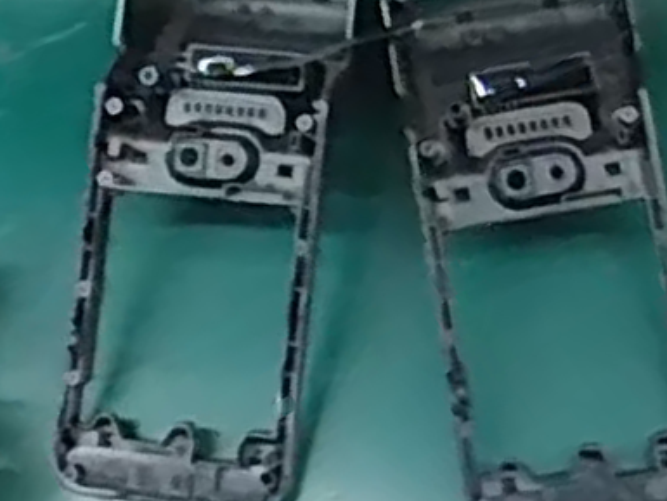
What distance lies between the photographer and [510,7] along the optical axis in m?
0.406

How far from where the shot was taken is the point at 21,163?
43.5cm

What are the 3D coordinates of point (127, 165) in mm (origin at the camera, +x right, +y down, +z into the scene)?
(-62, -26, 382)

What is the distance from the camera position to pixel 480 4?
411mm

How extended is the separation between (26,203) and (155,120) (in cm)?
6.8

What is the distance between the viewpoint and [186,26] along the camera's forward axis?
0.417 meters

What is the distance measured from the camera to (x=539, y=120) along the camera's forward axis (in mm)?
362

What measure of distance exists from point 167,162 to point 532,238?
11.7 centimetres

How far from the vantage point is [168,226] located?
0.413 meters

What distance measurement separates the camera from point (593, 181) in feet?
1.158

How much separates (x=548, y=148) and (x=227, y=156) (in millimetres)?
97

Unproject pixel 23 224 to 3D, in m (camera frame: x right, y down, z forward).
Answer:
(-0.105, -0.009, 0.432)

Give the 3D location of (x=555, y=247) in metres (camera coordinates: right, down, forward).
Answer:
(0.071, -0.001, 0.383)

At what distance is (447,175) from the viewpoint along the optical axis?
359 mm

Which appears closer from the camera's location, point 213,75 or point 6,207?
point 213,75

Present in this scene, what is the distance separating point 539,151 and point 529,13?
0.069m

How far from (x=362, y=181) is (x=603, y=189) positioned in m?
0.083

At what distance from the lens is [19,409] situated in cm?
40.7

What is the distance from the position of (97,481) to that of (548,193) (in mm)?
160
